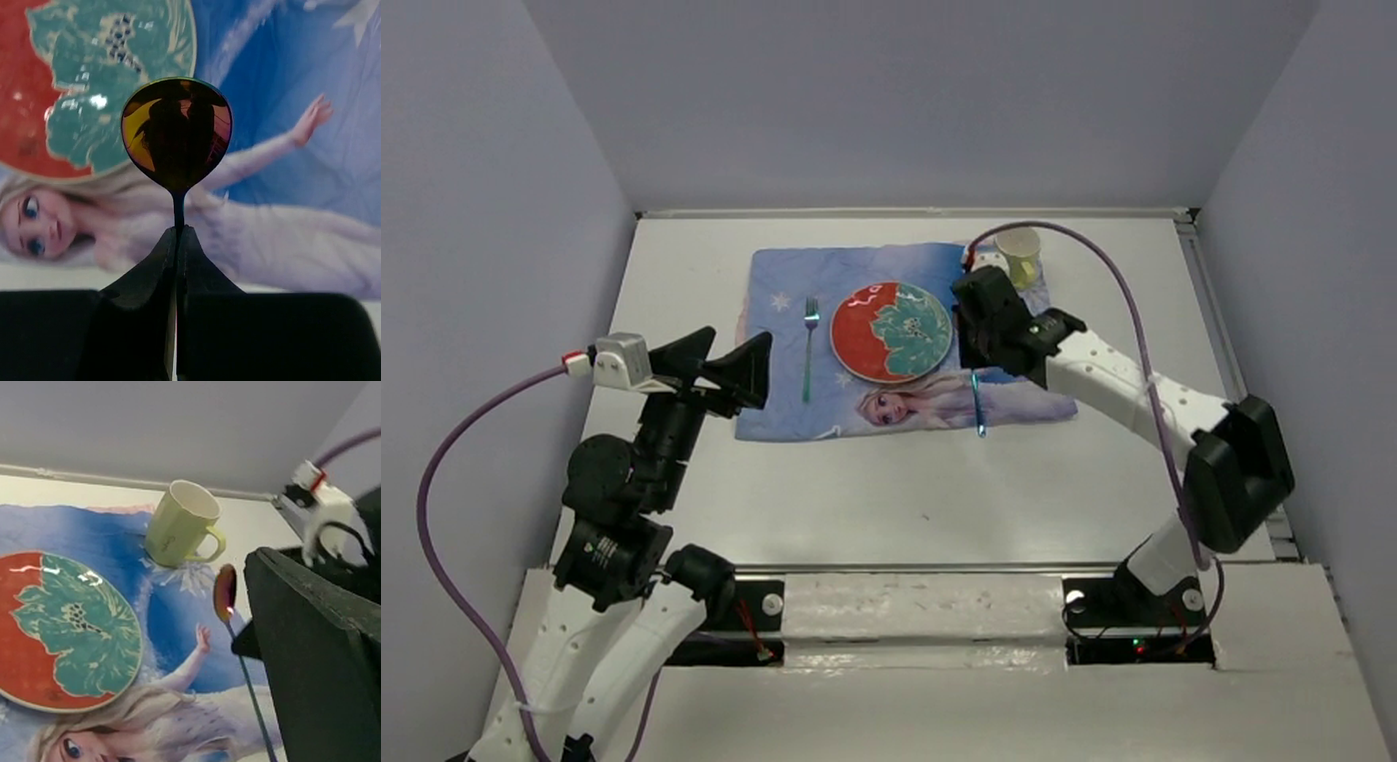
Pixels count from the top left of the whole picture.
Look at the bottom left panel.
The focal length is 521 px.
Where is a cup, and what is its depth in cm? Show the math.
Pixel: (183, 523)
Opposite edges: (176, 481), (187, 561)
Span in the image = √((187 − 176)² + (561 − 481)²) = 81 px
True span ≈ 11.8 cm
Distance from the camera = focal length × true span ÷ span in the image = 521 × 11.8 ÷ 81 = 75.9 cm
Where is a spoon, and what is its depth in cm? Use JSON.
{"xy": [226, 594], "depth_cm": 51.0}
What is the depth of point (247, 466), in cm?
102.6
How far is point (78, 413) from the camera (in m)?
0.80
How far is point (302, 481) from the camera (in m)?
0.42
